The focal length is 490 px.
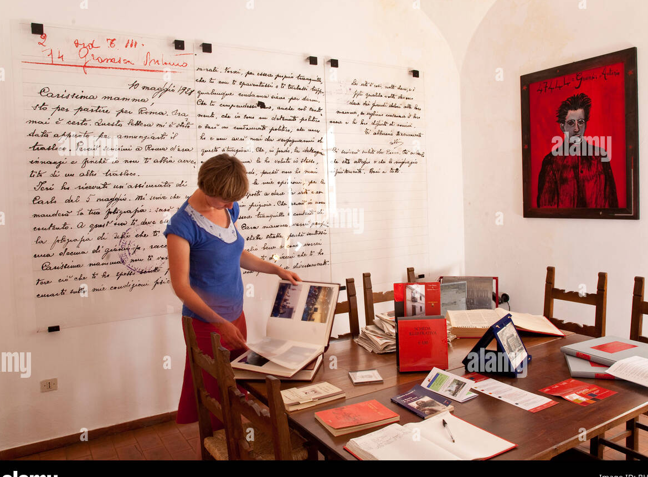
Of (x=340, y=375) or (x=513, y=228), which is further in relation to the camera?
(x=513, y=228)

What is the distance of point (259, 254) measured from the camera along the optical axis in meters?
3.56

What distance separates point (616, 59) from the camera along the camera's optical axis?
3.25m

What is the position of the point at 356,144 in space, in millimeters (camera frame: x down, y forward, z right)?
(-763, 3959, 268)

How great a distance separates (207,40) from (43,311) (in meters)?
2.02

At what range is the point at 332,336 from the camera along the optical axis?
3.57 m

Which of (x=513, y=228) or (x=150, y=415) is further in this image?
(x=513, y=228)

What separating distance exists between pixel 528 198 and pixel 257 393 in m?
2.97

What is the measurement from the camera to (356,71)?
3.95 meters

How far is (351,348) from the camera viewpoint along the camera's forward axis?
7.80ft

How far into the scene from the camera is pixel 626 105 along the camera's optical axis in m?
3.20

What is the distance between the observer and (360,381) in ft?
6.17

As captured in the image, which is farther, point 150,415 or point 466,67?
point 466,67

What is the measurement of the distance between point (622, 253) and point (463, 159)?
167 cm

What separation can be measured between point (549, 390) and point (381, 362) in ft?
2.28

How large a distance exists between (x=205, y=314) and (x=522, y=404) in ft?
4.38

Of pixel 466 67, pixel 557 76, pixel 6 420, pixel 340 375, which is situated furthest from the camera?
pixel 466 67

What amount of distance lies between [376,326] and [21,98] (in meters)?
2.38

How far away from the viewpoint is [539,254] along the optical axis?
388cm

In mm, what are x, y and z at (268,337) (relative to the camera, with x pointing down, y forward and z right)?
(452, 2232, -252)

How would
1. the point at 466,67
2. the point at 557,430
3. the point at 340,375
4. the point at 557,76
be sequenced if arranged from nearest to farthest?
the point at 557,430 → the point at 340,375 → the point at 557,76 → the point at 466,67

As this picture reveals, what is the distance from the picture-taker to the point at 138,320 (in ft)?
10.5

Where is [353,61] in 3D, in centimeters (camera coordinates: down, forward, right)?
(-142, 393, 23)
